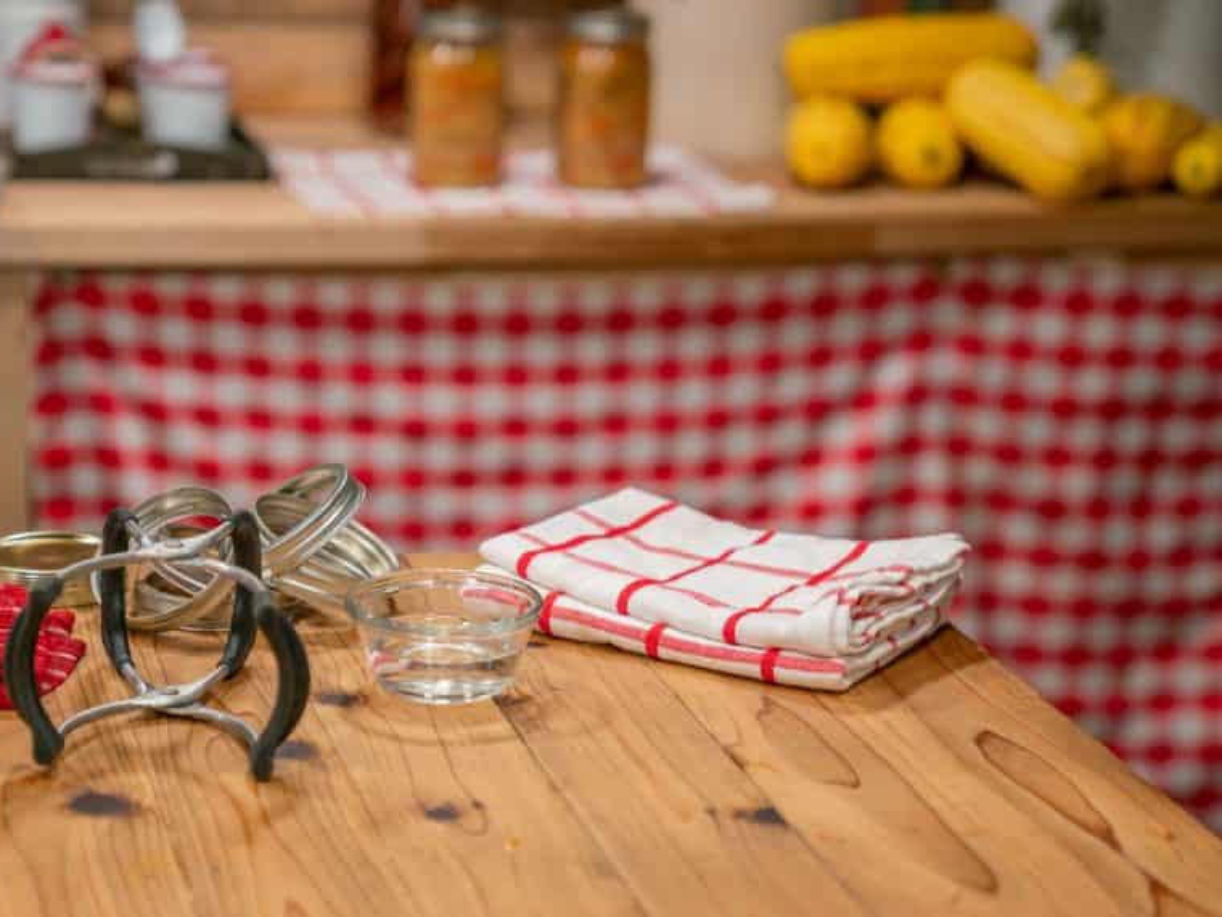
Operator: Tell me the width of the clear glass bowl at [444, 631] in the real world. (in meters) No need to be exact. Leave out the unit.
Robot: 0.1
Operator: Does the yellow squash at [898, 55] fit in 0.15 meters of space side to side? Answer yes or no.
Robot: Yes.
Operator: Tell me: the jar lifter tongs at [119, 639] or the yellow squash at [898, 55], which is nearer the camera?
Robot: jar lifter tongs
Operator: I wonder which is bigger, the white kitchen towel with red stripes at [513, 195] or the white towel with red stripe on counter at [730, 591].
Robot: white kitchen towel with red stripes
Operator: Depth to the white towel with red stripe on counter at [730, 591], please. (in meters) No need to be exact. Leave out the unit.
Robot: 1.8
